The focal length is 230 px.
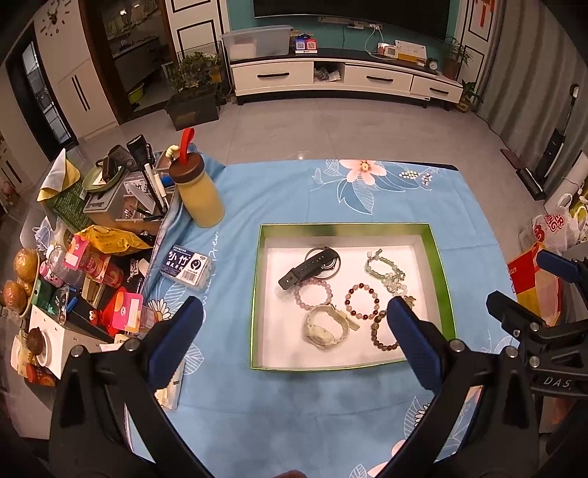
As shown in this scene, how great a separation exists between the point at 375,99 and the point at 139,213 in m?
1.927

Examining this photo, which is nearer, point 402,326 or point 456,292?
point 402,326

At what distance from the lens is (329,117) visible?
4.692 ft

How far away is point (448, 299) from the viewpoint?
0.254 m

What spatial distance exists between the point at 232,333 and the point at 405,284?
29.2cm

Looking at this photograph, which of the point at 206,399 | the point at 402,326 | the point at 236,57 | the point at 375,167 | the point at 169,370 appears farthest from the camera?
the point at 236,57

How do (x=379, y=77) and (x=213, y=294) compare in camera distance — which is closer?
(x=213, y=294)

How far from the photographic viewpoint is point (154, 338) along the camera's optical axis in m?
0.070

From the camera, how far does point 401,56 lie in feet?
4.405

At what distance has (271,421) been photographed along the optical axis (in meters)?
0.239

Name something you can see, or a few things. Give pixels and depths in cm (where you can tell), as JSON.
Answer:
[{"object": "black watch", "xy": [312, 266], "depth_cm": 32.6}, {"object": "green-rimmed box", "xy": [443, 294], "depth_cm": 27.1}, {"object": "dark bead bracelet", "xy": [384, 332]}, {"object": "yellow bottle", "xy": [198, 191], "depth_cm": 35.2}, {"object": "pale watch", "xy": [325, 329]}, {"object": "green bead bracelet", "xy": [386, 272]}]

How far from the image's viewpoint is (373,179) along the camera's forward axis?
1.565 ft

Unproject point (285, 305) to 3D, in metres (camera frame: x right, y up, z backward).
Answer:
(-0.014, -0.111, -0.335)

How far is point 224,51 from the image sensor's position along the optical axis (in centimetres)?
121.2

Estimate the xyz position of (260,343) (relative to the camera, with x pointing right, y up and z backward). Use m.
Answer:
(-0.048, -0.153, -0.286)

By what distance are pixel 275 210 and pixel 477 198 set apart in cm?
134.2

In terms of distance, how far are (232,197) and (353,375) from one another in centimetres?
39.9

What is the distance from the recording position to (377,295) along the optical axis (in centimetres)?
33.7
